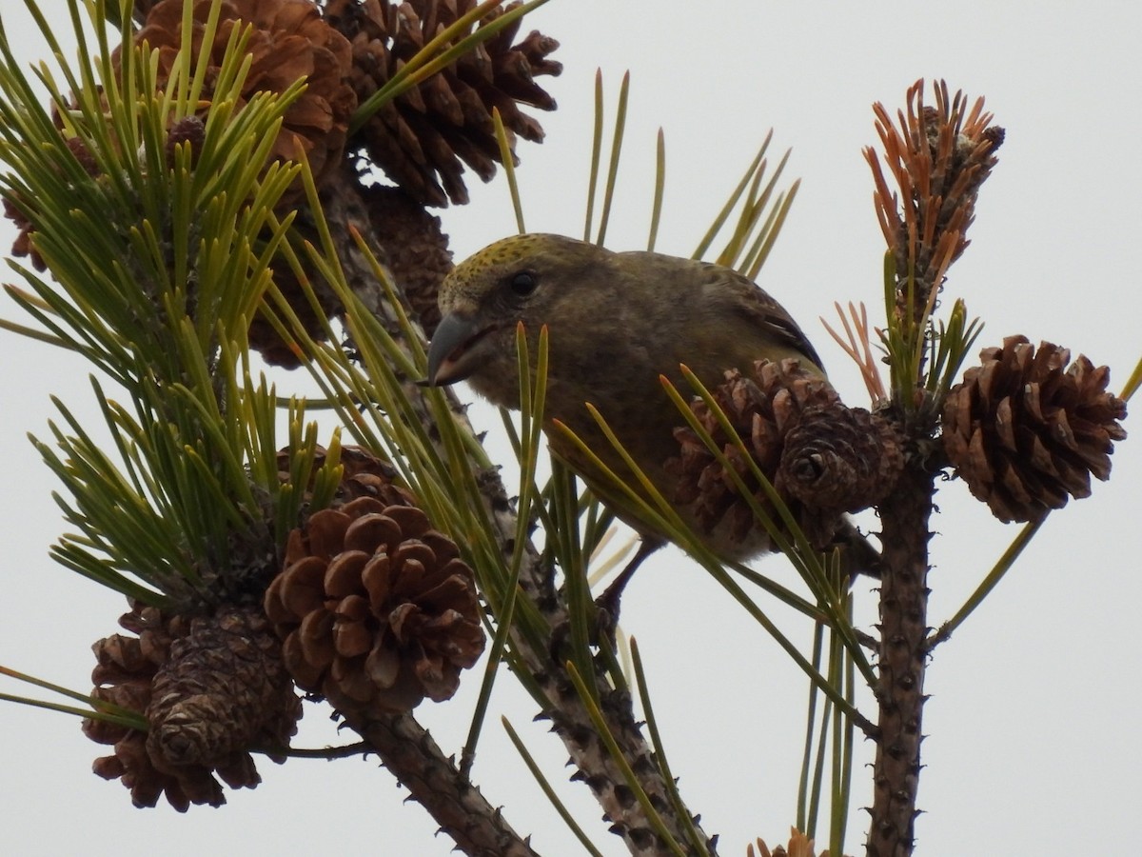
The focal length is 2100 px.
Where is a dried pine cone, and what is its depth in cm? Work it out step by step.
Position in the image: (375, 607)
Endpoints: (297, 529), (455, 691)
Apparent size = √((455 − 297)² + (691 − 529)²) = 226 px
Actual size ≈ 4.6 cm
Depth = focal length × actual size ÷ apparent size = 2100 × 4.6 ÷ 226 = 42.7 cm
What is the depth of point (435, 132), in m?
0.551
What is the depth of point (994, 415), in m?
0.448
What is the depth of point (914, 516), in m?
0.463
